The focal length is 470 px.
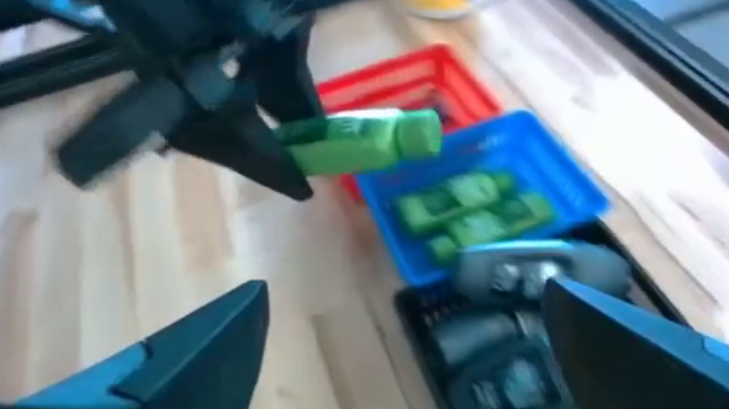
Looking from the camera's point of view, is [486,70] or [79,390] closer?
[79,390]

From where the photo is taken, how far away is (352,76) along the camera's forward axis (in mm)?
448

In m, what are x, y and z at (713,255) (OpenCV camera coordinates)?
(0.265, 0.039, 0.351)

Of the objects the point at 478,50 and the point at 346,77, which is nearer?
the point at 346,77

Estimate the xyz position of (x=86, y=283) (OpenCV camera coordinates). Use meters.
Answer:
(-0.239, 0.068, 0.409)

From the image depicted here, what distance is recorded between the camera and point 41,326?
386 millimetres

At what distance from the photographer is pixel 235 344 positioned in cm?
8.5

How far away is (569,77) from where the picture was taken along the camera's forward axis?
0.492 meters

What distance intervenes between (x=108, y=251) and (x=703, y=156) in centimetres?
53.2

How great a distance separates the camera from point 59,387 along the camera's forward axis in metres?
0.062

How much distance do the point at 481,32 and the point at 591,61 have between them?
12.7 centimetres

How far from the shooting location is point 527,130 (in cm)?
38.9

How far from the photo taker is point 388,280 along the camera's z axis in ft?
1.227

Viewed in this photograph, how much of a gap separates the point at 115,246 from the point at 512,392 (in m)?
0.357

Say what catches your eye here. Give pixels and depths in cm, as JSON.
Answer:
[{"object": "black basket", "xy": [493, 351], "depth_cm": 28.1}]

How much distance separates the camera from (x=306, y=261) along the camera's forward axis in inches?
15.53

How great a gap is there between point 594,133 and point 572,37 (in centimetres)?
15.1

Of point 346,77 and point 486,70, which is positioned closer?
point 346,77
